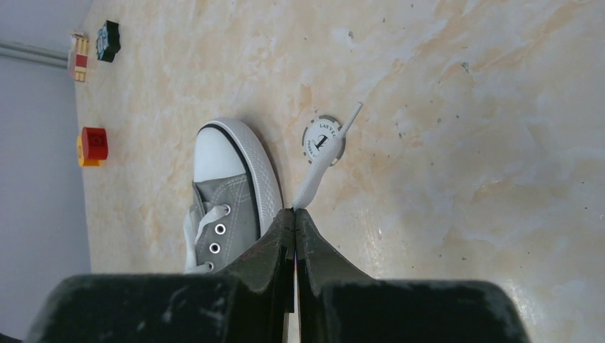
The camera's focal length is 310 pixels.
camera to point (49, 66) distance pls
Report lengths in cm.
75
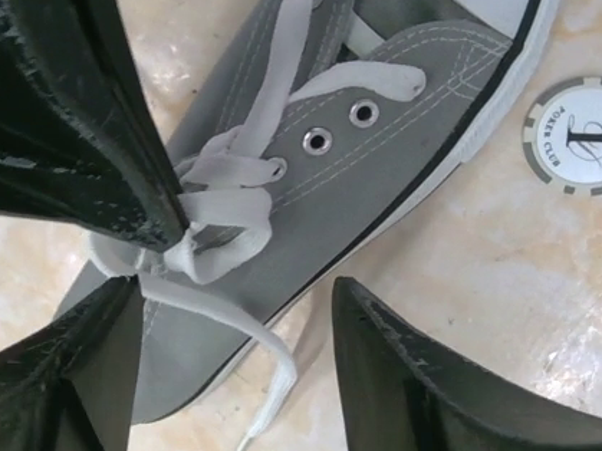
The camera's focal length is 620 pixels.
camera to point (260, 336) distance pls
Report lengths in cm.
21
